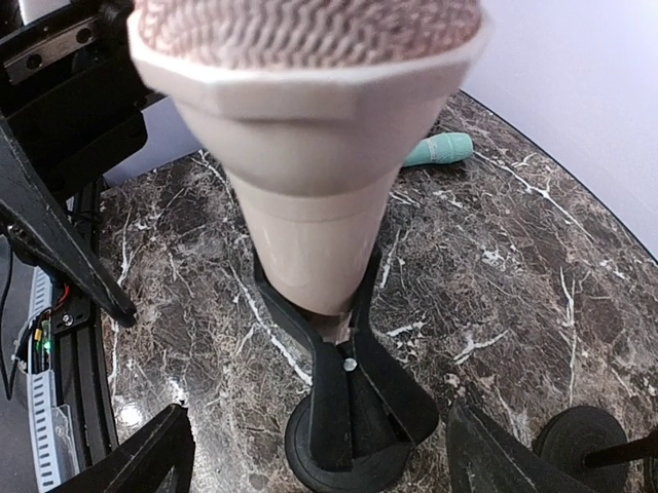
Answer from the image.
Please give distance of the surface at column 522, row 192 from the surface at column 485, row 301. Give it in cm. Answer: 20.0 cm.
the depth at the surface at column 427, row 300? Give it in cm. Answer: 35.7 cm.
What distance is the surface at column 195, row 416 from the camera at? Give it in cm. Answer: 29.8 cm.
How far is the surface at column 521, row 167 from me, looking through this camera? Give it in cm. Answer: 47.4 cm.
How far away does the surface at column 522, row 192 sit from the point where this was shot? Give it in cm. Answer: 44.2 cm.
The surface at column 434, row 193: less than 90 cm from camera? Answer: Yes.
